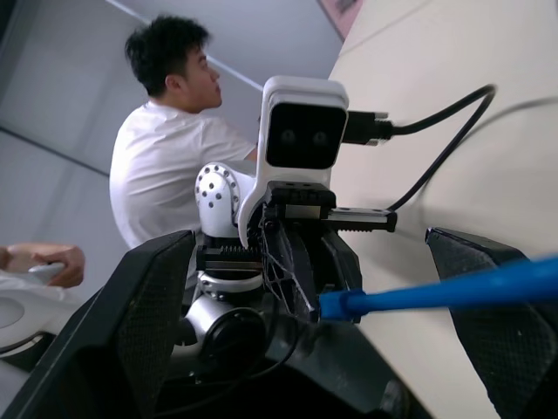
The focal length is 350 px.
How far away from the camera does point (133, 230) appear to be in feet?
2.986

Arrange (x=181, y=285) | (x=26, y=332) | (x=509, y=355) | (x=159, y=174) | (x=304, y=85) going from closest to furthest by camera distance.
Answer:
(x=509, y=355) < (x=181, y=285) < (x=304, y=85) < (x=26, y=332) < (x=159, y=174)

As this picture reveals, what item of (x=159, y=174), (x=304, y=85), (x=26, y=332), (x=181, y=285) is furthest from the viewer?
(x=159, y=174)

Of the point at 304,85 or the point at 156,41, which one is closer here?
the point at 304,85

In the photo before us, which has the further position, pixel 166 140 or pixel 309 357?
pixel 166 140

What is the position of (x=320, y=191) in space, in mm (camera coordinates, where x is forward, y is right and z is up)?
(186, 25, 9)

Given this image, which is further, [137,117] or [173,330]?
[137,117]

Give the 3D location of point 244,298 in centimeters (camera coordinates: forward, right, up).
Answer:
(30.2, -2.6, -7.8)

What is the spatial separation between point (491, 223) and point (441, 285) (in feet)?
0.665

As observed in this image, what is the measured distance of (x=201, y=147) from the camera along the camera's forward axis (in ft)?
2.981

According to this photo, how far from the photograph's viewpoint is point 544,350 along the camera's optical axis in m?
0.058

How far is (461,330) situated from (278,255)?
0.085 m

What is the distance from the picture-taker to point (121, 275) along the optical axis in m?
0.071

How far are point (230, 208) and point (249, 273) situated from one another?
0.214ft

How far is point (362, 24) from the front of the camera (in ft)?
1.998

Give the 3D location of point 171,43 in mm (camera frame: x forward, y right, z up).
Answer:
(899, -272, 437)

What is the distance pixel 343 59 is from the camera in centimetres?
63.0

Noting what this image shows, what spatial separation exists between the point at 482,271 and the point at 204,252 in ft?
0.798

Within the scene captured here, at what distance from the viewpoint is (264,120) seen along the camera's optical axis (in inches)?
7.10

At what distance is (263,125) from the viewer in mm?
182

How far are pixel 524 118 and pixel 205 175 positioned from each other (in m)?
0.235

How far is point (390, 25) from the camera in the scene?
0.498 metres

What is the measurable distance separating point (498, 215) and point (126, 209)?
86.0cm
